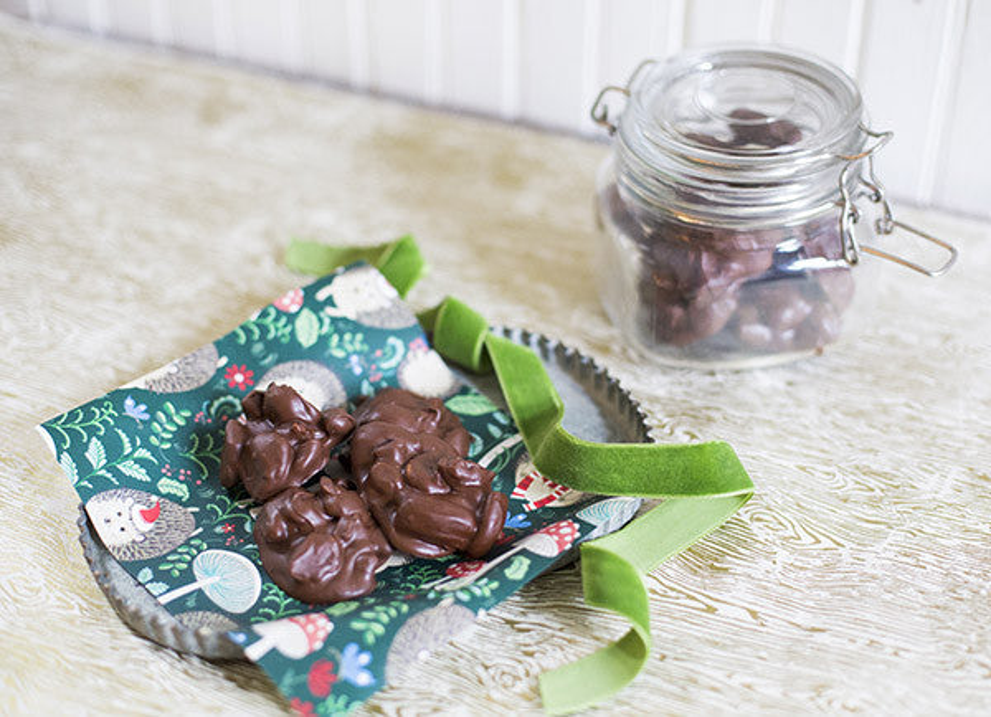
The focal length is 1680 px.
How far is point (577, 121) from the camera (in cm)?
80.8
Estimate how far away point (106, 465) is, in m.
0.567
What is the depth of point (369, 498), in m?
0.551
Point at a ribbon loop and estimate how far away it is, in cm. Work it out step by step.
Position in the image: (580, 468)
Edges: (398, 240), (649, 653)
Apparent span = √((649 − 398)² + (653 − 240)²) = 483 px
Physical span ≈ 16.3 cm
Depth = focal length × physical span ÷ apparent span = 1680 × 16.3 ÷ 483 = 56.7 cm
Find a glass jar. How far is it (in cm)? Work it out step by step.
Position in the image: (739, 207)
Edges: (722, 365), (755, 48)
Apparent span = √((755 − 722)² + (365 − 48)²) = 319 px
Physical span ≈ 11.7 cm
Depth = focal length × physical span ÷ apparent span = 1680 × 11.7 ÷ 319 = 61.6 cm
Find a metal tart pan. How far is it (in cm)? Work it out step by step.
Position in the image: (583, 422)
Edges: (118, 610), (618, 382)
Apparent span = √((618 − 118)² + (610 − 382)²) = 550 px
Physical span ≈ 20.2 cm
Depth = focal length × physical span ÷ apparent span = 1680 × 20.2 ÷ 550 = 61.7 cm
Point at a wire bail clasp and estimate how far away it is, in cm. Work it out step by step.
Position in the image: (886, 212)
Edges: (841, 154), (925, 275)
Apparent span = √((925 − 841)² + (275 − 154)²) = 147 px
Physical span ≈ 5.3 cm
Depth = focal length × physical span ÷ apparent span = 1680 × 5.3 ÷ 147 = 60.6 cm
